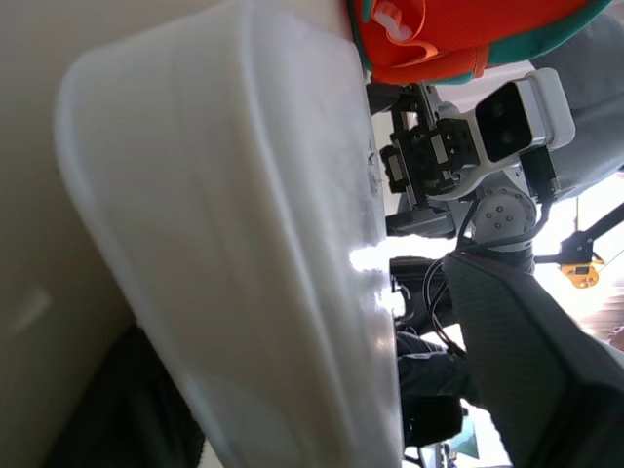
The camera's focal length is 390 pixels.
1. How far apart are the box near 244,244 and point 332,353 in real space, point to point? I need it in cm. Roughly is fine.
A straight line from the box near 244,244 to point 332,353 would be 2 cm long.
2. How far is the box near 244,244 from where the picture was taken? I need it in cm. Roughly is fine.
The range from the camera to the box near 244,244 is 5 cm.
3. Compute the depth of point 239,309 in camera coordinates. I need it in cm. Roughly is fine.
The range from the camera to point 239,309 is 6 cm.
